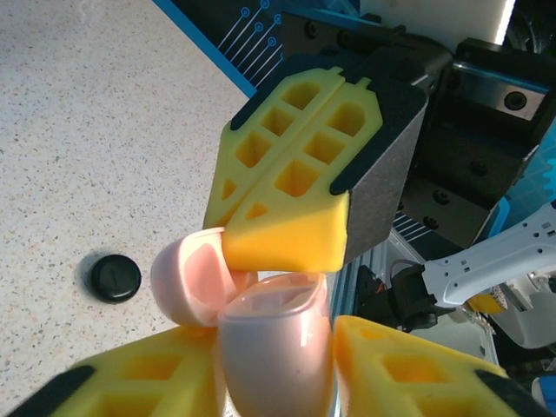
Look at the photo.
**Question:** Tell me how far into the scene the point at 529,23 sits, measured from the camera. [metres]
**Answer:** Roughly 0.142 m from the viewpoint.

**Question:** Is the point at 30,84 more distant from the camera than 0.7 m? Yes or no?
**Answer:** no

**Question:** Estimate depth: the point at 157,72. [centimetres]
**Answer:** 53.5 cm.

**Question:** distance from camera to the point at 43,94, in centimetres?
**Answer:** About 38.5 cm.

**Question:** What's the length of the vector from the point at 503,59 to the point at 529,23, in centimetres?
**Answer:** The distance is about 6.6 cm.

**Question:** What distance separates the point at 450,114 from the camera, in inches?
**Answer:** It's roughly 4.6 in from the lens.

